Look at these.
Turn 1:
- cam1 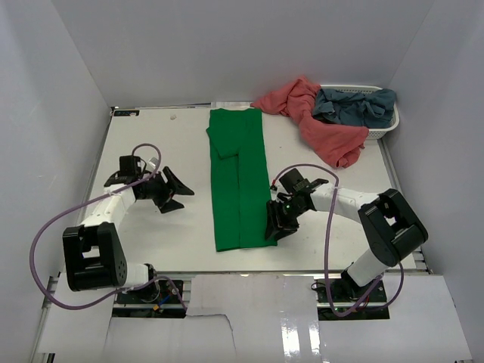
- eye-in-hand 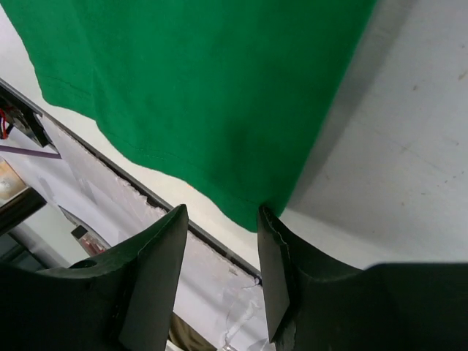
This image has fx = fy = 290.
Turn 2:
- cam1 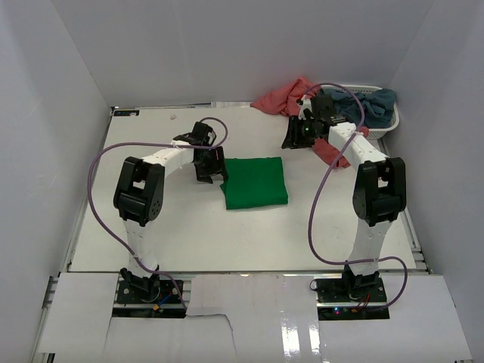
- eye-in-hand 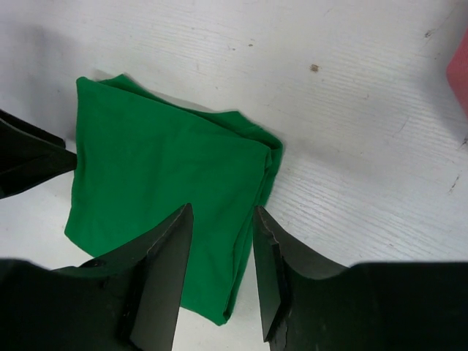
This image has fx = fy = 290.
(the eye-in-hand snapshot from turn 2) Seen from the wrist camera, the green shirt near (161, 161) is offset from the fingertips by 6.4 cm to the left.
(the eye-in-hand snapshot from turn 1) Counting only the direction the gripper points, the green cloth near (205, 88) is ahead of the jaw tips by 2.1 cm.
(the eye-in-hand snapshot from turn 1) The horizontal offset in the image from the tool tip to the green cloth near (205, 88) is 0.6 cm to the left.
